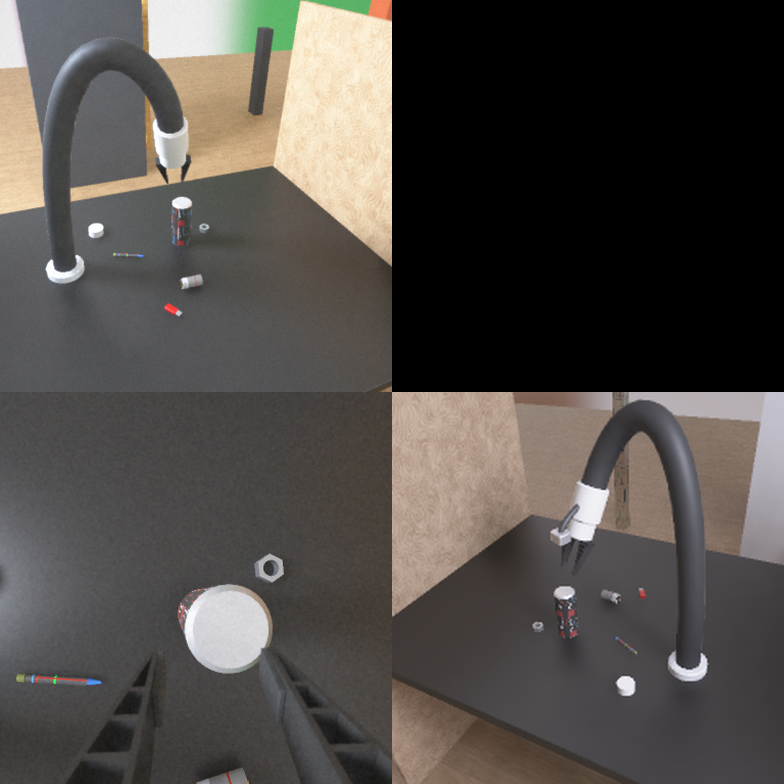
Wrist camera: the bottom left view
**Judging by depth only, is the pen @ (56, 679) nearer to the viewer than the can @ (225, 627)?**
No

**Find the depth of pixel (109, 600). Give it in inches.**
It's roughly 11.3 inches from the lens.

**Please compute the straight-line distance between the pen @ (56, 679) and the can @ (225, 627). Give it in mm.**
Around 201 millimeters, point to point.

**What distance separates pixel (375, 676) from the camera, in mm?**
Approximately 314 millimeters.

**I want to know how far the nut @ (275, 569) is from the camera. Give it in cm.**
30.0 centimeters from the camera.

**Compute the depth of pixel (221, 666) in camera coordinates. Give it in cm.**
That's 16.2 centimeters.

